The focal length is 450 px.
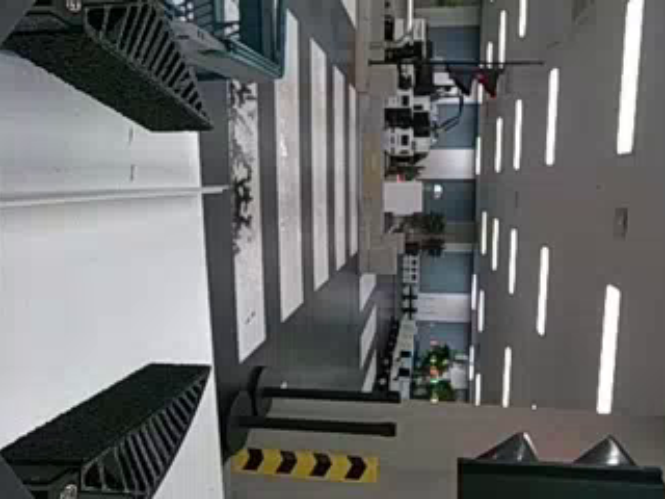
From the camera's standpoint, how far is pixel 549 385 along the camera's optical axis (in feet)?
18.43

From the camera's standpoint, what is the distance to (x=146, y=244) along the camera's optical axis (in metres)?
0.50

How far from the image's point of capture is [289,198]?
11.206ft

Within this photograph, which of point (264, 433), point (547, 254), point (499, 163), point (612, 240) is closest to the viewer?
point (264, 433)

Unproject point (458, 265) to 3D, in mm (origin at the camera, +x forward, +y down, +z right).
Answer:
(12935, 456, 3689)

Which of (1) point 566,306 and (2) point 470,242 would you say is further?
(2) point 470,242

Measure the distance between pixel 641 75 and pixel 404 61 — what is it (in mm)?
4765

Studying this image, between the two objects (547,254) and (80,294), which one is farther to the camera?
(547,254)

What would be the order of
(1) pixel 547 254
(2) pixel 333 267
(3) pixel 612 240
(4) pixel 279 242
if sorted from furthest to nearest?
(1) pixel 547 254, (2) pixel 333 267, (3) pixel 612 240, (4) pixel 279 242

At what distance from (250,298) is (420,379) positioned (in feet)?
27.42

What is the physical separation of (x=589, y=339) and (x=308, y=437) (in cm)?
318.7

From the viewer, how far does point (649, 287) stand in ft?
10.28

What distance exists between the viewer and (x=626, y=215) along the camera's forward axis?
3.54 m

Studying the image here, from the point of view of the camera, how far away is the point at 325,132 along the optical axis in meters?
4.43

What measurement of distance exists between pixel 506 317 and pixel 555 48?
5044 millimetres

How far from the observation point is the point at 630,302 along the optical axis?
11.232ft

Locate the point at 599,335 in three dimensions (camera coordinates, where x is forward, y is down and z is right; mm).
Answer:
(4043, 819, 2525)

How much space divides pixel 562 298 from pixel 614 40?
9.357 feet

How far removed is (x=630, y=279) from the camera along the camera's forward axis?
343.4cm

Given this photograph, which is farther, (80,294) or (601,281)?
(601,281)

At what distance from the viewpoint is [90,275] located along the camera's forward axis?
0.42 meters

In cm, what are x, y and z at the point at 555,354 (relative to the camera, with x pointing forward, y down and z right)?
(539.2, 131.4, 278.9)

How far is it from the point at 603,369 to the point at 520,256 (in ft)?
13.08
